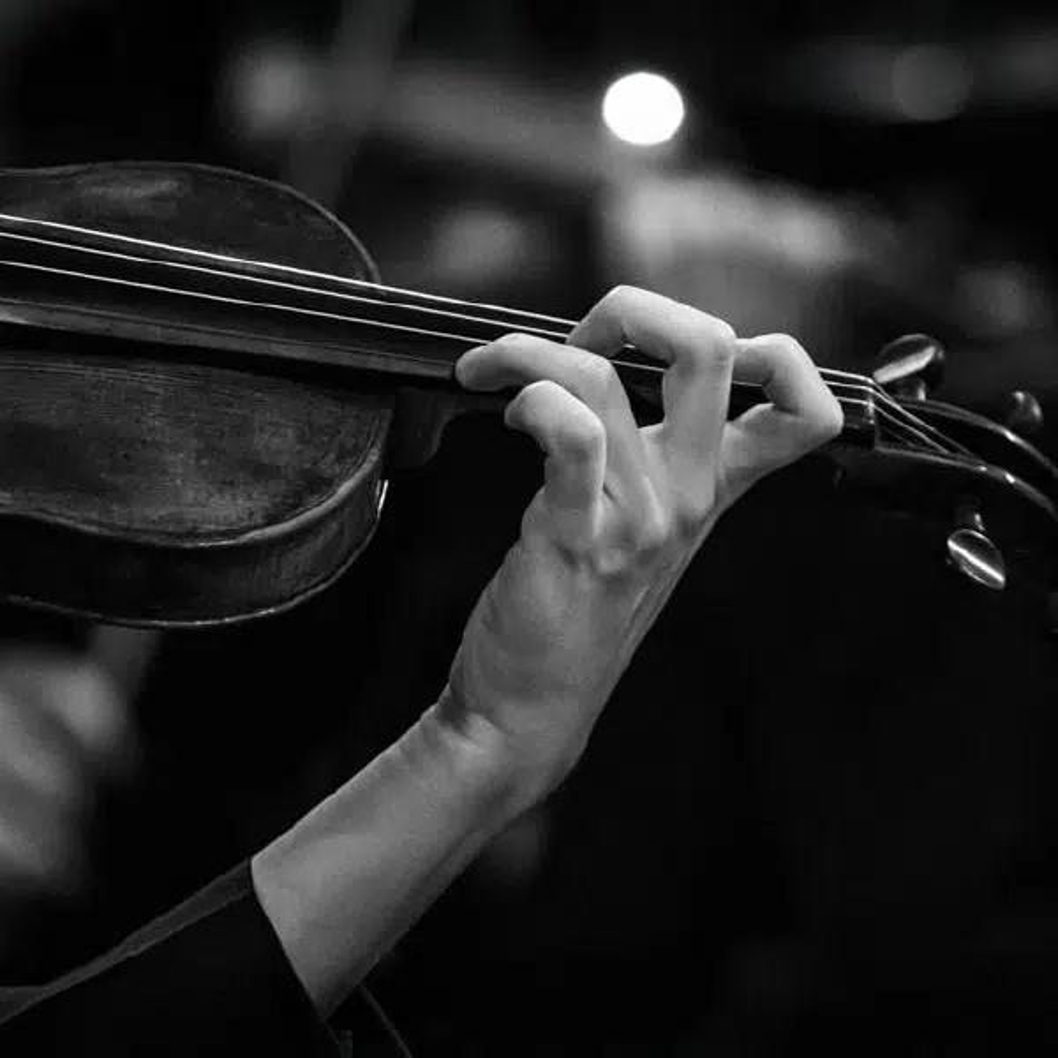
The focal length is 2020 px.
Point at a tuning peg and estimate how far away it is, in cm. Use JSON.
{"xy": [976, 551], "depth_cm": 59.7}
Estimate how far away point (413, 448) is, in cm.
59.1
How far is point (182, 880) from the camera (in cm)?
77.1
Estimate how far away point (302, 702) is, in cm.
83.0
